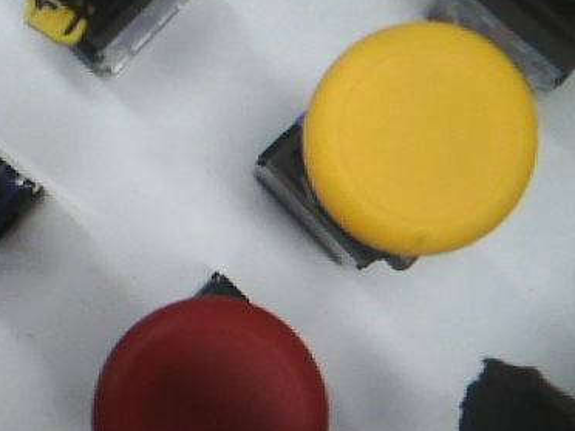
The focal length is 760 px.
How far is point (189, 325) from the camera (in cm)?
12.3
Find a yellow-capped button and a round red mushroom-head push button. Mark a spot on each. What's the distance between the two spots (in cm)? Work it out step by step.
Yellow-capped button: pixel (421, 135), depth ≈ 12.4 cm
Round red mushroom-head push button: pixel (209, 411), depth ≈ 12.1 cm
Offset in the image plane ≈ 5.6 cm
Depth offset = 12.4 - 12.1 = 0.3 cm
Straight-line distance = sqrt(offset in the image plane^2 + depth offset^2) = sqrt(5.6^2 + 0.3^2) = 5.6 cm
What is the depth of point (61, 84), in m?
0.198
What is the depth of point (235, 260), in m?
0.198
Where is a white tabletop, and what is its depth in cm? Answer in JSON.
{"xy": [232, 91], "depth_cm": 19.9}
